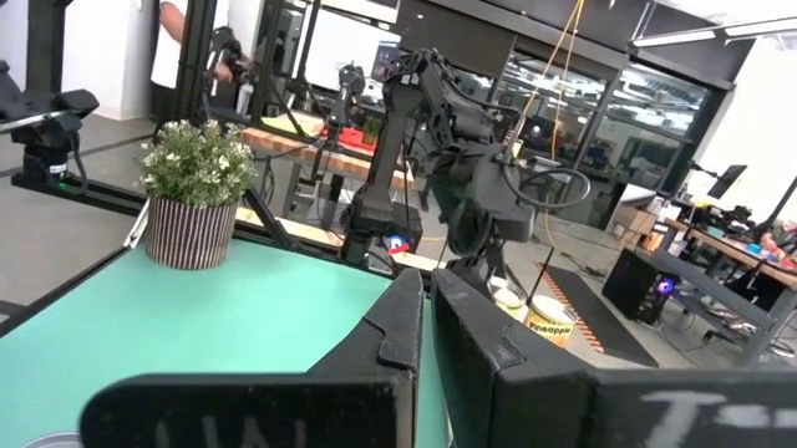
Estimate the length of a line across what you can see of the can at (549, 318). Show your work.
Actual size ≈ 6.3 cm
Endpoints: (530, 309), (572, 330)
Size in the image = √((572 - 530)² + (330 - 309)²) = 47 px
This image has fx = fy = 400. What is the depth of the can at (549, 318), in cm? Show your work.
Depth = focal length · actual size / size in the image = 400 · 6.3 / 47 = 53.6 cm
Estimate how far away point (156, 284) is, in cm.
58.2
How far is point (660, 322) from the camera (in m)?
3.471
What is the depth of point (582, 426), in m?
0.037
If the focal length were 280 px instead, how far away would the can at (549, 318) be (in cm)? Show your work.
Depth = focal length · actual size / size in the image = 280 · 6.3 / 47 = 37.5 cm
